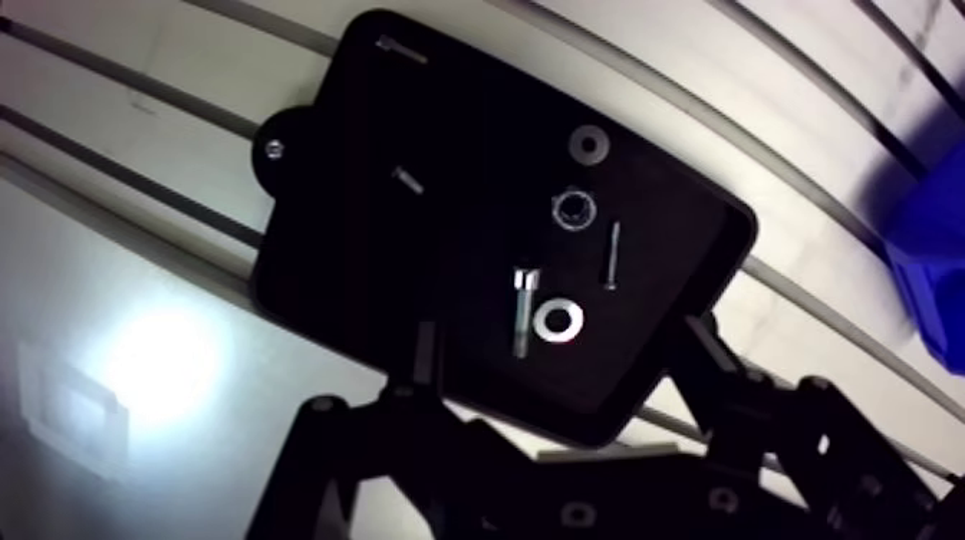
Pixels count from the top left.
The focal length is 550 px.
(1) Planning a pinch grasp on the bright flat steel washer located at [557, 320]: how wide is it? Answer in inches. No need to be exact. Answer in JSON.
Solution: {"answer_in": 1}
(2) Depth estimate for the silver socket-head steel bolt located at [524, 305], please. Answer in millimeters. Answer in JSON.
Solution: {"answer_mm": 250}
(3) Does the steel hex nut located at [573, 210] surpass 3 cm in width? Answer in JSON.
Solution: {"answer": false}
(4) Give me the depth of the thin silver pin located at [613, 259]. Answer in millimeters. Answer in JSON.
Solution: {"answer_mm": 245}
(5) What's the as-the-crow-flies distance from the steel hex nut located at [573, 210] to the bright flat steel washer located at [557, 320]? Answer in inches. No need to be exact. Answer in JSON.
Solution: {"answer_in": 2}
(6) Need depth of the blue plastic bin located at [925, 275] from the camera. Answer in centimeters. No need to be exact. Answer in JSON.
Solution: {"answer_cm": 21}
